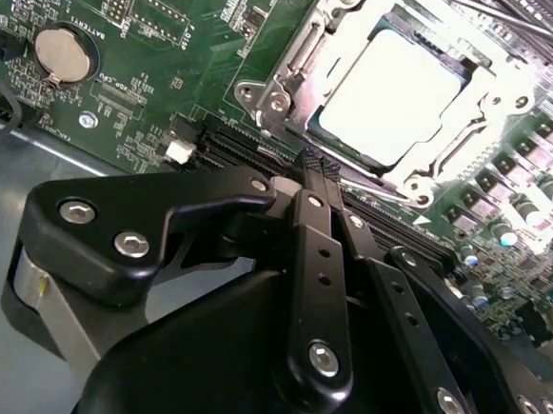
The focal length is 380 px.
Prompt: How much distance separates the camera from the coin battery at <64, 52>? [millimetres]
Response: around 140 mm

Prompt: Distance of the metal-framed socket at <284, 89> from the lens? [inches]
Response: around 5.7 in

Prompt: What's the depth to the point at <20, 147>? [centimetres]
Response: around 15.6 cm

